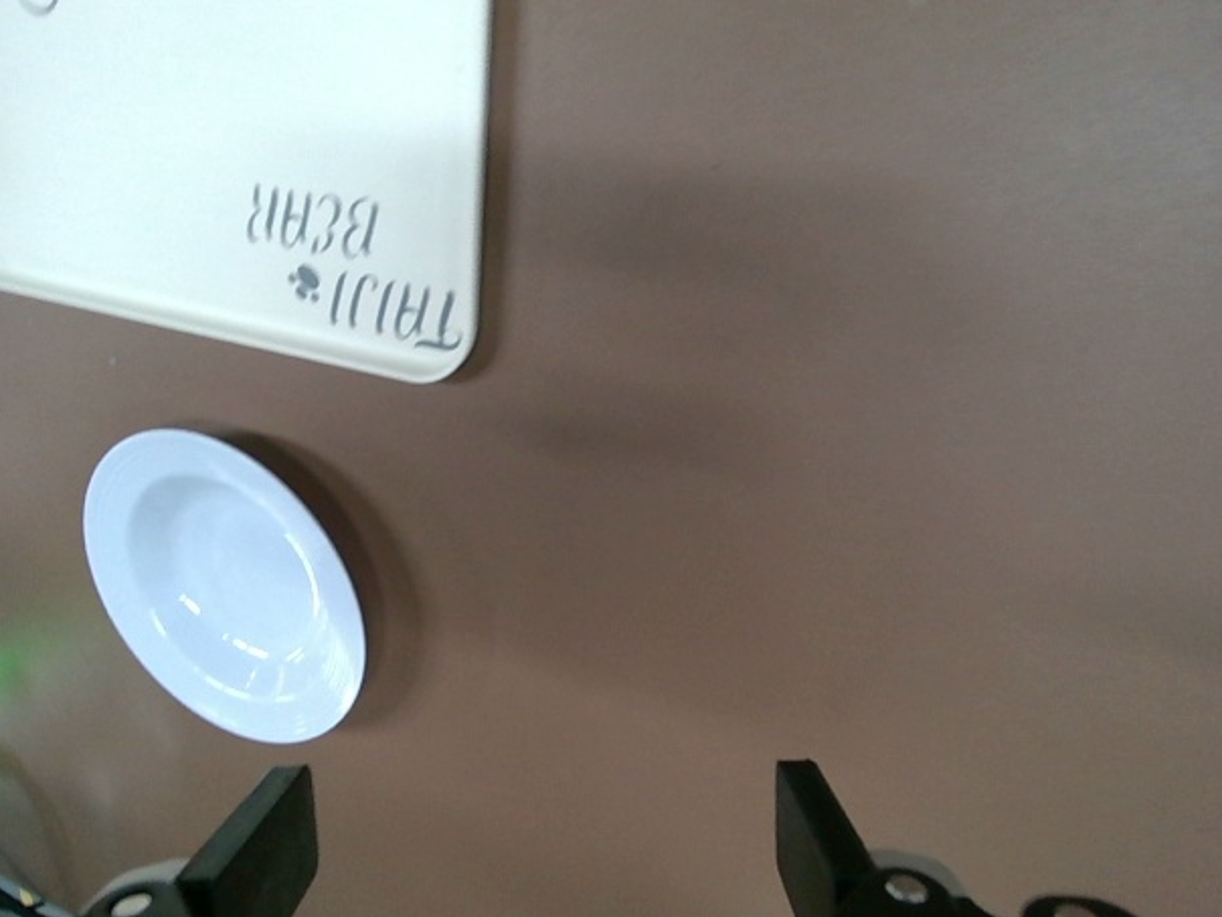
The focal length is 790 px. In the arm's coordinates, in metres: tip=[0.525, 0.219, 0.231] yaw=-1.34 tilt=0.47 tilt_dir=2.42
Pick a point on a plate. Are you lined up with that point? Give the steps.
Plate: pixel (223, 586)
Where the gripper would land: (759, 444)
Gap right in the picture ≈ -0.343 m
Gap up in the picture ≈ -0.133 m
Picture right, in the arm's axes = (cos(yaw), sin(yaw)) = (cos(-1.34), sin(-1.34)) = (0.229, -0.973)
Picture up, in the arm's axes = (-sin(yaw), cos(yaw)) = (0.973, 0.229)
Move = gap right × picture right + gap up × picture up = -0.343 × (0.229, -0.973) + (-0.133) × (0.973, 0.229) = (-0.208, 0.303) m
Target = tip + move = (0.525, 0.219) + (-0.208, 0.303) = (0.317, 0.522) m
Length of the move = √((-0.208)² + 0.303²) = 0.368 m
Lined up (within 0.02 m)? 0.368 ≥ 0.02, so no
